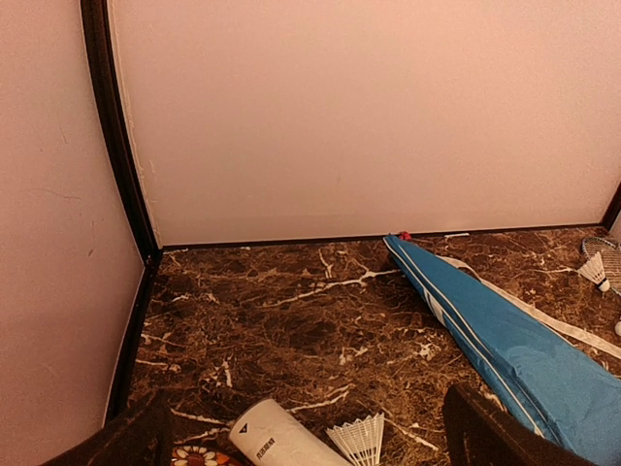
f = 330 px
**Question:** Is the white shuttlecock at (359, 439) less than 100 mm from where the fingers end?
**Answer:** no

